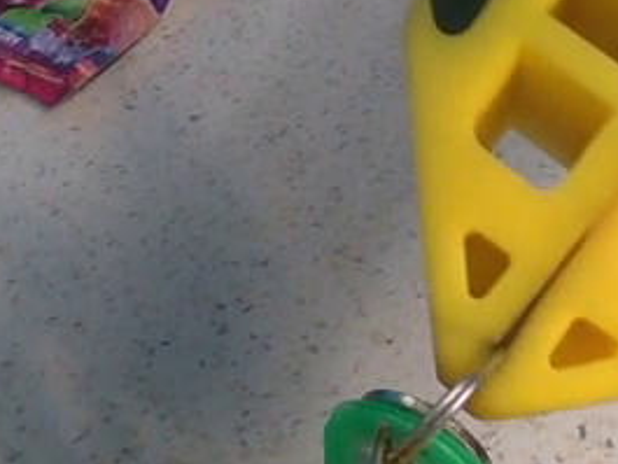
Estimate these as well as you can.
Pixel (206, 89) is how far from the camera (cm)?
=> 41.2
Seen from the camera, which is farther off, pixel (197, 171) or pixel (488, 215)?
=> pixel (197, 171)
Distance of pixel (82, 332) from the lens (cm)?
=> 34.0
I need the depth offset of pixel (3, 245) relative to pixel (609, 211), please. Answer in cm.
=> 29.0
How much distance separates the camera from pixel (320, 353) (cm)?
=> 32.4
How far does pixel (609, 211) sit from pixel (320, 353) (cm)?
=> 24.9
